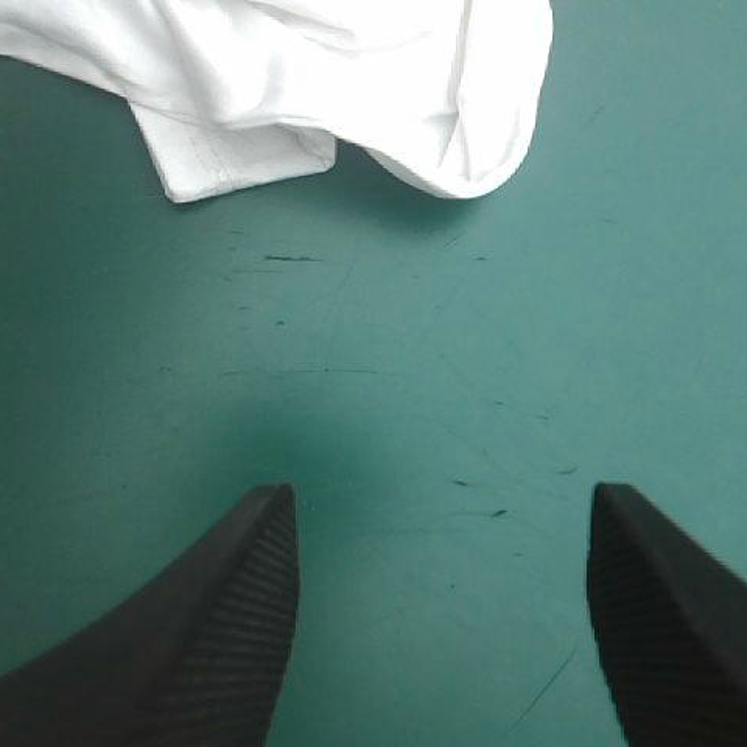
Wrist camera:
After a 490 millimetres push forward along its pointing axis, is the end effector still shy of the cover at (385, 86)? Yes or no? No.
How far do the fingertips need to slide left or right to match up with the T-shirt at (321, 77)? Left 45 millimetres.
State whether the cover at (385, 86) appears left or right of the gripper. Left.
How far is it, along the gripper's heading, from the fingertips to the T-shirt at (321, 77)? 220 millimetres.
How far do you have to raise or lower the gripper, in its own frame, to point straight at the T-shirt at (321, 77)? Up 62 millimetres.
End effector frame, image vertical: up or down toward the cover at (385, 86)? Up.
